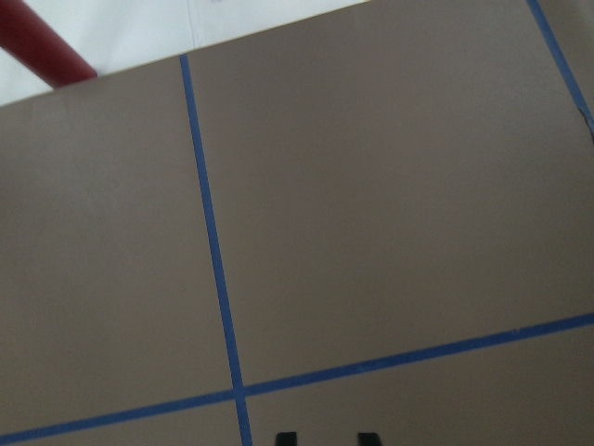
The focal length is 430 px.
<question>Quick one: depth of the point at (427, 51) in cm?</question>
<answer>47.9 cm</answer>
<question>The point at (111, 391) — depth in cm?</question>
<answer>43.4 cm</answer>
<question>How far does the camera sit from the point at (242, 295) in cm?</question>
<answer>44.0 cm</answer>
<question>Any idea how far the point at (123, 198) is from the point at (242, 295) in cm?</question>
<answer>17.6 cm</answer>
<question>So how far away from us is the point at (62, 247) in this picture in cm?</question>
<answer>47.8 cm</answer>
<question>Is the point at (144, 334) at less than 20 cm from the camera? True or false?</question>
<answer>False</answer>
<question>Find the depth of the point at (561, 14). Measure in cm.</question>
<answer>46.9 cm</answer>
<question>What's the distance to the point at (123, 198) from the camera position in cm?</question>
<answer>48.2 cm</answer>
